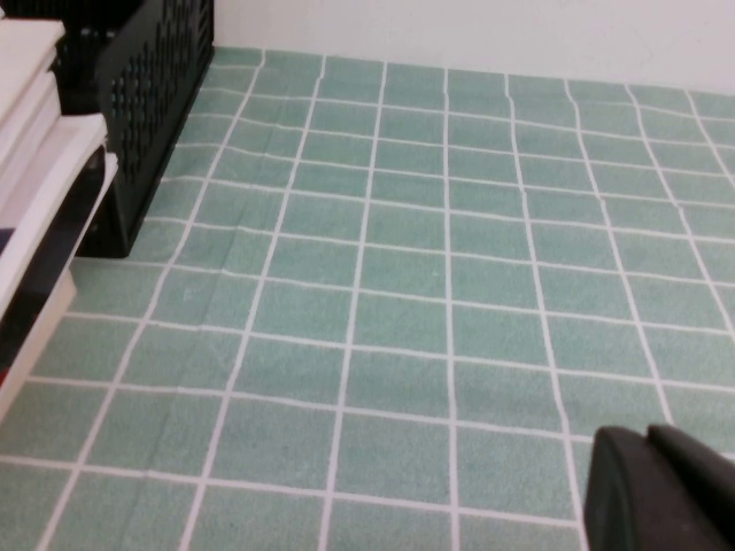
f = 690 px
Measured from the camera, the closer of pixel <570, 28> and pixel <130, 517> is pixel <130, 517>.
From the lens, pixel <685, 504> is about 3.4 inches away.
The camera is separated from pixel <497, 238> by 15.2 inches.
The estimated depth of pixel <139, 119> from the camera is 13.6 inches.
